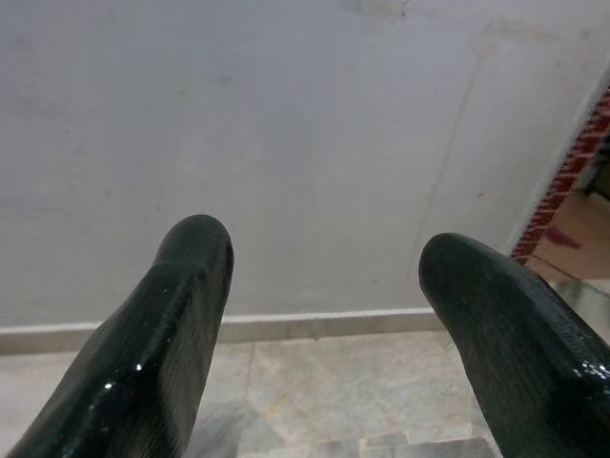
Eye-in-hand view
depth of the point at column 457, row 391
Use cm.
Somewhere near 101.7 cm.
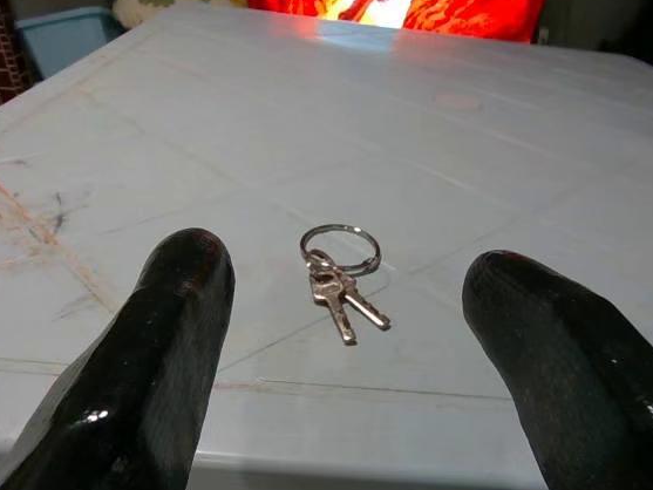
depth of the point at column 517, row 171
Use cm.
Somewhere near 34.7 cm.
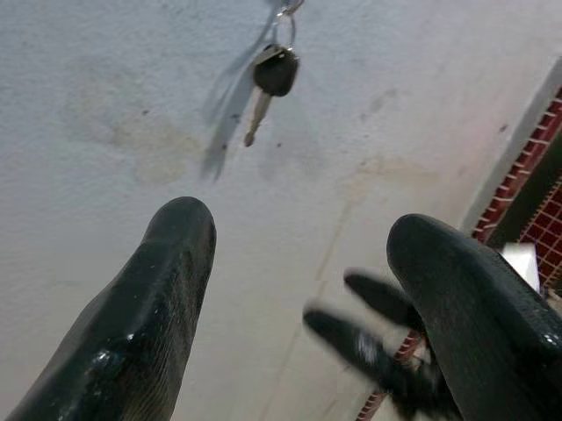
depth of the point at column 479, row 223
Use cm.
Somewhere near 65.0 cm.
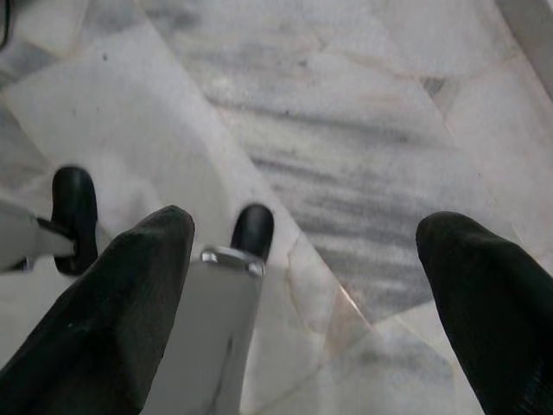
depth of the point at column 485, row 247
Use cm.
Somewhere near 7.4 cm.
